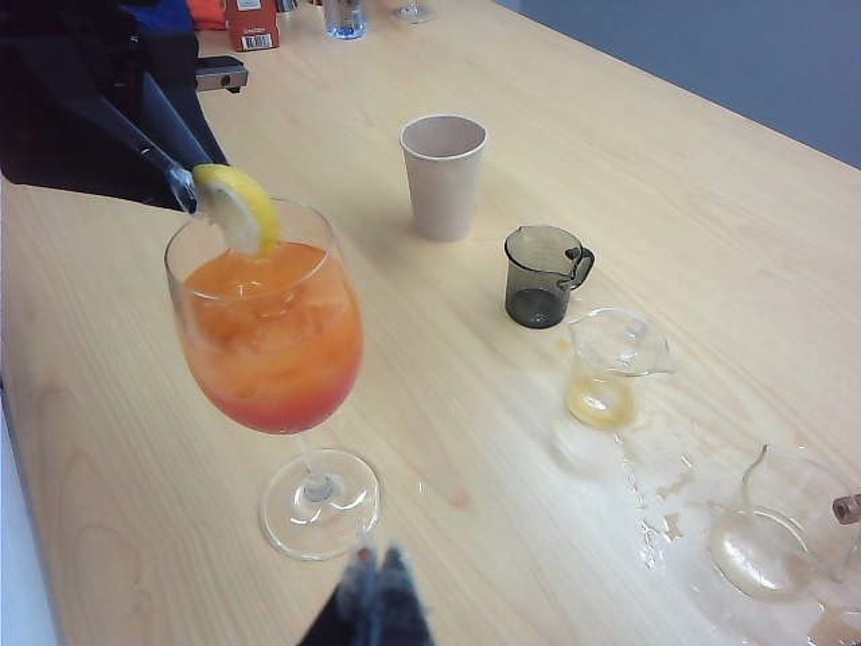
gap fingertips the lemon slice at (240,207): 187 millimeters
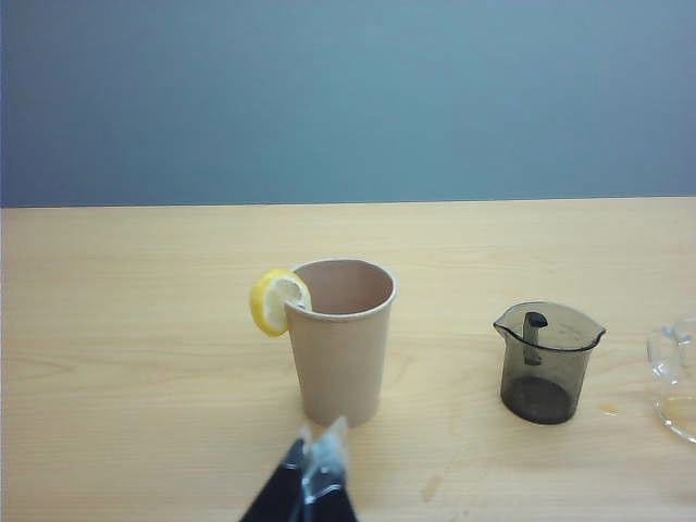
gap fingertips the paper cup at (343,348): 189 millimeters
